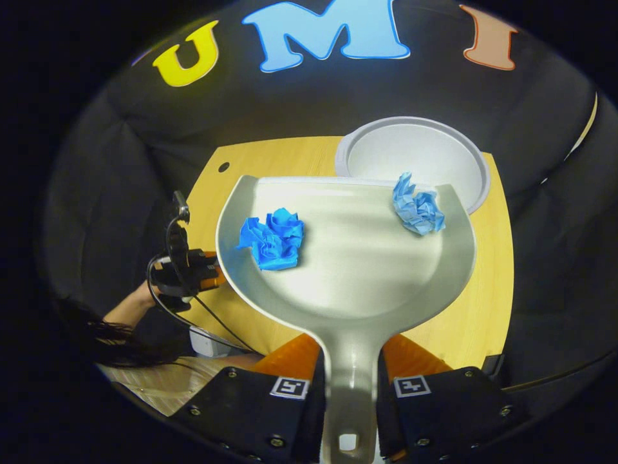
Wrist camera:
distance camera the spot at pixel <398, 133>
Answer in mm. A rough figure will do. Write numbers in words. three hundred four millimetres
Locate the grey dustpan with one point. <347, 270>
